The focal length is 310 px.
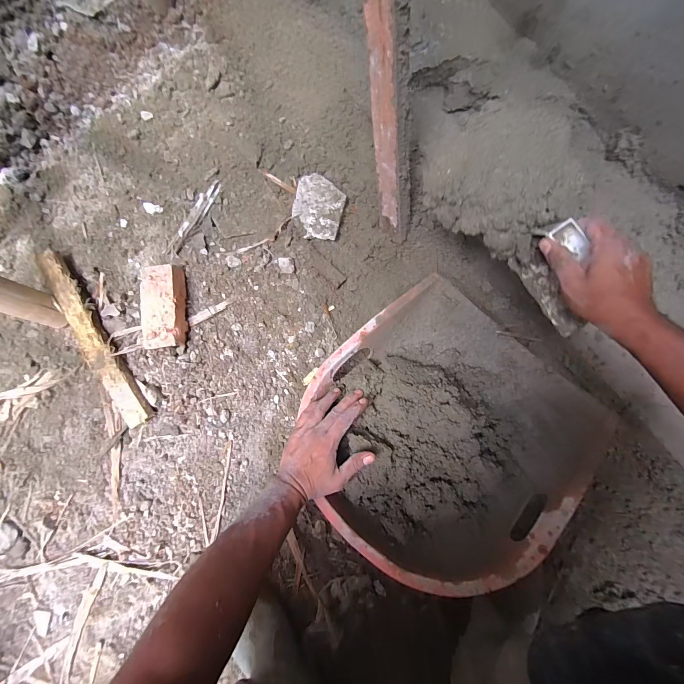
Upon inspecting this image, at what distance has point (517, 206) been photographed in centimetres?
40.4

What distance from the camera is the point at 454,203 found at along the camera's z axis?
44.0 centimetres

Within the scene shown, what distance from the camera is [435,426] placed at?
0.50 metres

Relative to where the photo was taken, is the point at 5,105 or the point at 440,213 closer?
the point at 440,213

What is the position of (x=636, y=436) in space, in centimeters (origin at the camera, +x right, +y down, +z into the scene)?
(51.6, 16.5, 54.5)

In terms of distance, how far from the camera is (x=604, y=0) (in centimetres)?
46.7

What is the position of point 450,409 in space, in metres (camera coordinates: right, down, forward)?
(0.171, 0.105, 0.488)

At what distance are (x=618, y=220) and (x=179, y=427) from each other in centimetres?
91.6

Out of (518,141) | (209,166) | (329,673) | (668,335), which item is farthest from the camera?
(209,166)

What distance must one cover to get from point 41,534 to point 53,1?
1.18 m

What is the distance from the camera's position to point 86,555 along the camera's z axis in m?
0.59

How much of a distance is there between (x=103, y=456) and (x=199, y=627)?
501mm

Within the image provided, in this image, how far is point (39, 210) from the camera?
677 mm

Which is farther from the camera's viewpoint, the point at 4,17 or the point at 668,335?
the point at 4,17

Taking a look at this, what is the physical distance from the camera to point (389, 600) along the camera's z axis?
0.57 meters

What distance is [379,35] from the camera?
1.341ft

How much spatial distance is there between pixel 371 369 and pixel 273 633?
0.47 metres

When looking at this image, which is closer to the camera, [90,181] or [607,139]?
[607,139]

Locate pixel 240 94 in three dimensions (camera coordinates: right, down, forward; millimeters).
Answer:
(-226, -551, 693)

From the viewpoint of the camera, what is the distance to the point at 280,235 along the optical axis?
645 millimetres

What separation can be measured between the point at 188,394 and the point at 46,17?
94.9 centimetres

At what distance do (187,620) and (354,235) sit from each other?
0.62 m

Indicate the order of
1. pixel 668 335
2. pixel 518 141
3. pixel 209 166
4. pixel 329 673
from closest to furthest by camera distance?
pixel 668 335 → pixel 518 141 → pixel 329 673 → pixel 209 166
